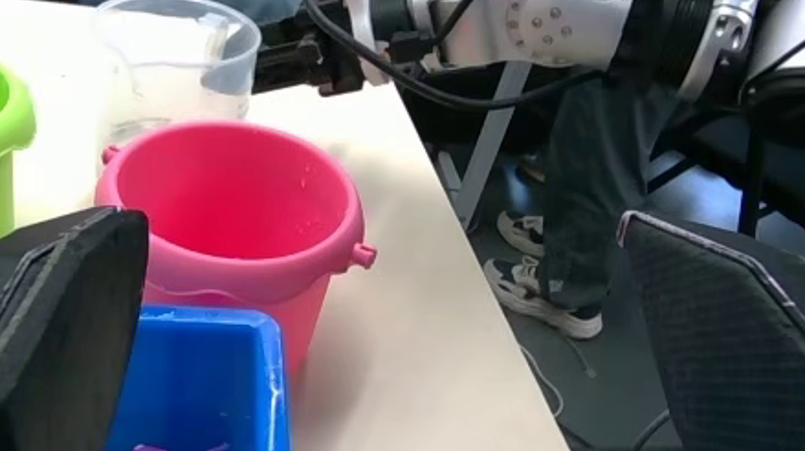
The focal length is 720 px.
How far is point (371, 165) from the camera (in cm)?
46.5
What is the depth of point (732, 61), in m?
0.366
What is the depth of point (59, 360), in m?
0.067
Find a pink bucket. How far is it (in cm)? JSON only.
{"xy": [253, 215], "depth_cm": 35.3}
